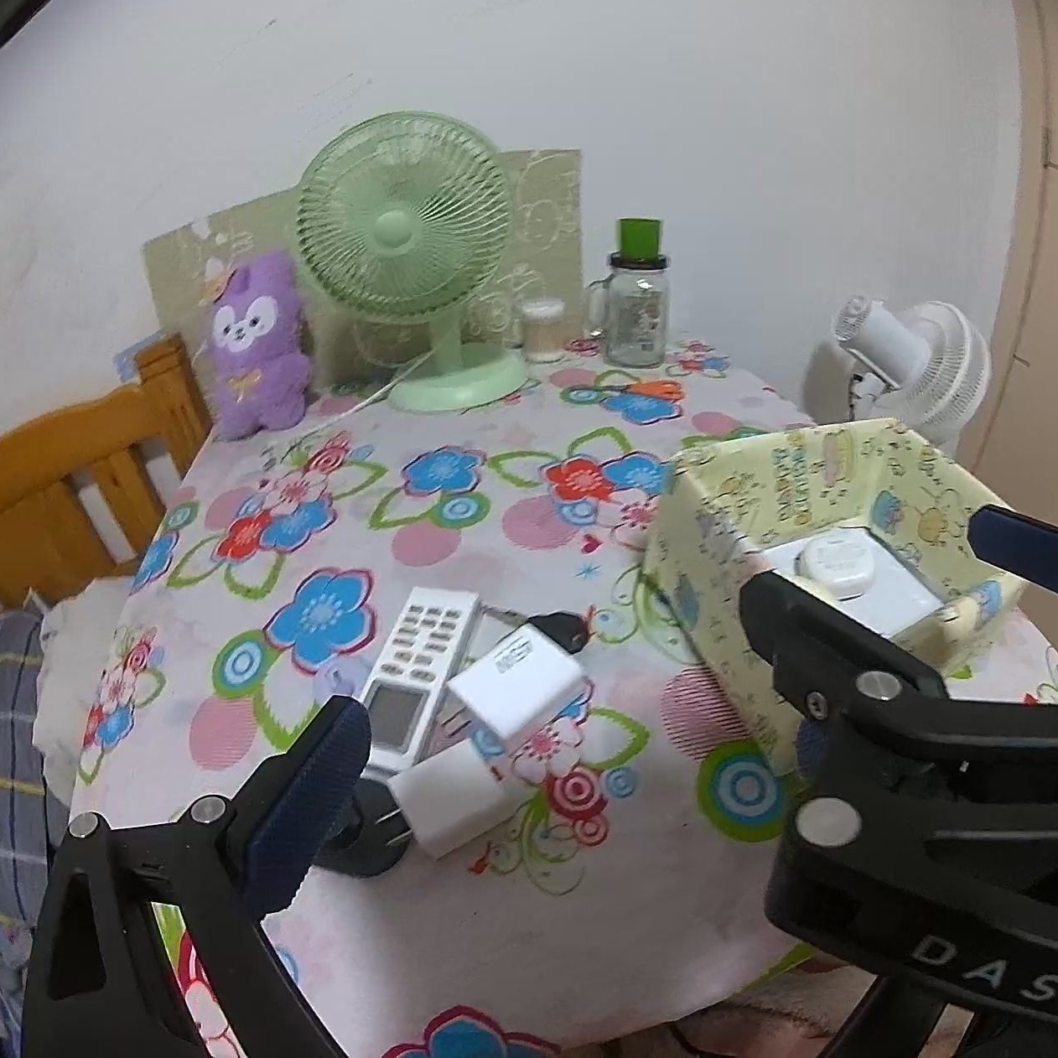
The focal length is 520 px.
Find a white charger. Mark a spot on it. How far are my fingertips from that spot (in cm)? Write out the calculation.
Where the fingertips would meet: at (579, 688), depth ~ 13.1 cm
White charger: at (525, 681), depth ~ 25.1 cm
Ahead = object depth - fingertip depth = 25.1 - 13.1 = 12.0 cm
Right of the fingertips ~ -2.7 cm
Down from the fingertips ~ 2.9 cm
Straight-line distance = sqrt(ahead**2 + right**2 + down**2) = sqrt(12.0**2 + (-2.7)**2 + 2.9**2) = 12.6 cm
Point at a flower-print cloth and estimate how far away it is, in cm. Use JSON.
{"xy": [609, 912], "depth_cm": 18.6}
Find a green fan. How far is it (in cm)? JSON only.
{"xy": [404, 215], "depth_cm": 35.3}
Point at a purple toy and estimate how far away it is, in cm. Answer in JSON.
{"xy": [264, 375], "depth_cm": 48.8}
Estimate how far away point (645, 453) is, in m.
0.456
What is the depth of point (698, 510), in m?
0.244
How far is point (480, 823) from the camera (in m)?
0.204
